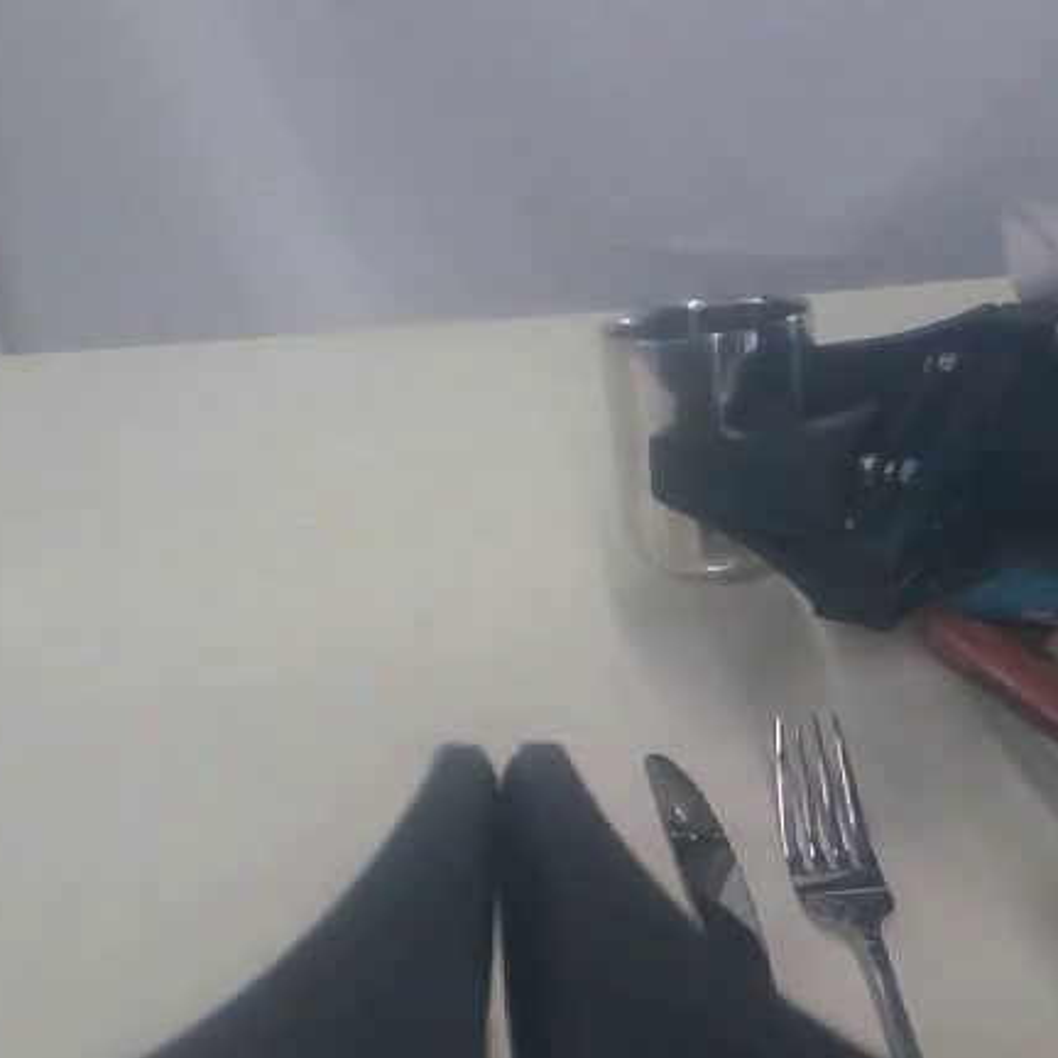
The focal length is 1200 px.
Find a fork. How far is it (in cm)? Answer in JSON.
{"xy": [841, 887], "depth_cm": 33.8}
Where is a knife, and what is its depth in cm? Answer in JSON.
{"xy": [704, 855], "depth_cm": 35.0}
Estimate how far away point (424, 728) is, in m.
0.406
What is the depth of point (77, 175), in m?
0.748
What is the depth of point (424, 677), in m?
0.430
